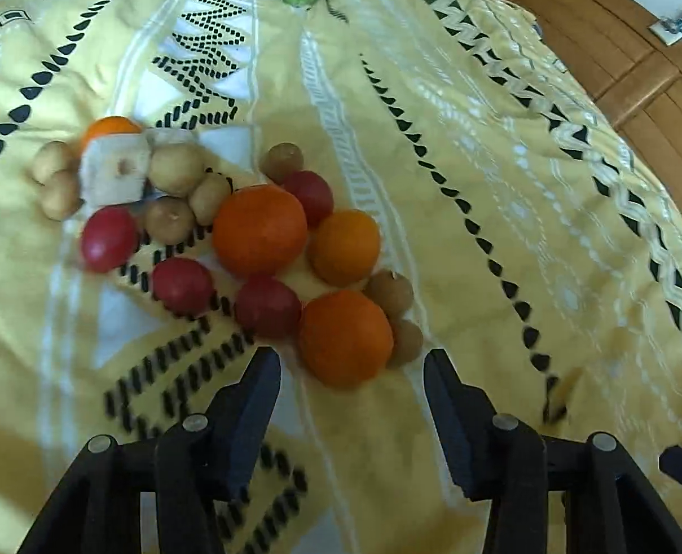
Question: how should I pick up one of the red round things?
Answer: Gently, with a light grip around its sides.

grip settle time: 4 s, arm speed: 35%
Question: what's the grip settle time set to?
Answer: The grip settle time is 4 s.

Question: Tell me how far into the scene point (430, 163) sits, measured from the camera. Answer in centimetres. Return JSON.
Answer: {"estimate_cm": 27.4}

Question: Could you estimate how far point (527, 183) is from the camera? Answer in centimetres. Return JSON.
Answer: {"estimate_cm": 33.3}

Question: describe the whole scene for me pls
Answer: A group of round, fruit-like items in orange, red and tan sits on a patterned yellow cloth, along with a whitish block. Two dark gripper fingers reach in from the bottom edge. Some brown wooden surface shows at the top right.

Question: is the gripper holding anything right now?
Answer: No, nothing between the fingers.

